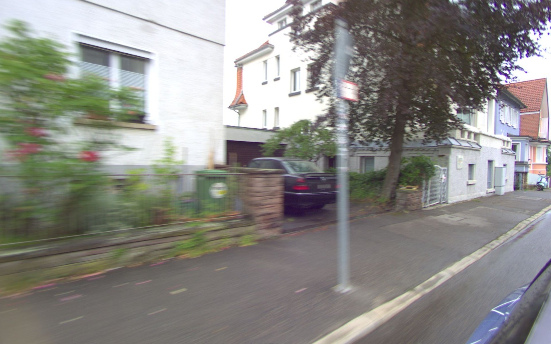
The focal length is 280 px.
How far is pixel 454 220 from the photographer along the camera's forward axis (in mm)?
7326

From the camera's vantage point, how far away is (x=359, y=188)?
9.61m

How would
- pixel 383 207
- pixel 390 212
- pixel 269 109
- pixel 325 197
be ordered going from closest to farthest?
pixel 325 197
pixel 390 212
pixel 383 207
pixel 269 109

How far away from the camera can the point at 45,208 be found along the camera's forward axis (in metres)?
3.13

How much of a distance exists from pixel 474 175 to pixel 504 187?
11.7ft

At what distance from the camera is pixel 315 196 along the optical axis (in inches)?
271

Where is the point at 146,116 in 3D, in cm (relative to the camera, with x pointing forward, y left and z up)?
(651, 286, 114)

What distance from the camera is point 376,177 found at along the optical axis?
32.7 ft

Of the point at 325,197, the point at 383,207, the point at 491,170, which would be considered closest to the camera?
the point at 325,197

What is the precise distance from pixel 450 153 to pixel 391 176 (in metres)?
3.31

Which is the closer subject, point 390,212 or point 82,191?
point 82,191

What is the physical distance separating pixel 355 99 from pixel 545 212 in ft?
35.8

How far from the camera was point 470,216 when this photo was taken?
8.13 metres

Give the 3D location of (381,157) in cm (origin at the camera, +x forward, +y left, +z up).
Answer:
(1265, -489, 49)

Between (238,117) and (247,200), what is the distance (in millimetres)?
17045

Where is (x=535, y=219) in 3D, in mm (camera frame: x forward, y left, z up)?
(8345, -7708, -1434)

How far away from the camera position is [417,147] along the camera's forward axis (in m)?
12.2

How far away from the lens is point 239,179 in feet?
15.9

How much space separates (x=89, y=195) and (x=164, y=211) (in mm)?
1092

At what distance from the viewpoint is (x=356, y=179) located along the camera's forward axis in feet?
34.2

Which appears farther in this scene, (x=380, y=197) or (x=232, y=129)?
(x=232, y=129)

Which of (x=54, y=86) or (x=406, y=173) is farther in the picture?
(x=406, y=173)

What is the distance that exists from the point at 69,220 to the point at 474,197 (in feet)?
46.0
